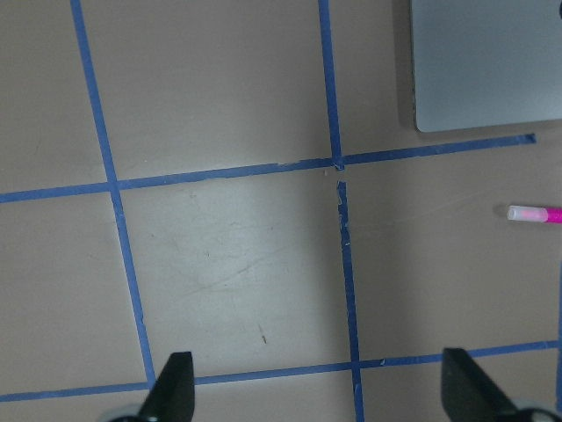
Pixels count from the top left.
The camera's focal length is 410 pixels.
camera to the pen at (534,213) distance pls
A) 0.30 meters
B) 0.43 meters
B)
The point at (366,294) to the point at (485,138), how far?
A) 0.13 meters
B) 0.21 meters
C) 0.35 meters
D) 0.07 meters
B)
Which of the point at (366,79) and the point at (184,393) is the camera farther from?
A) the point at (366,79)
B) the point at (184,393)
A)
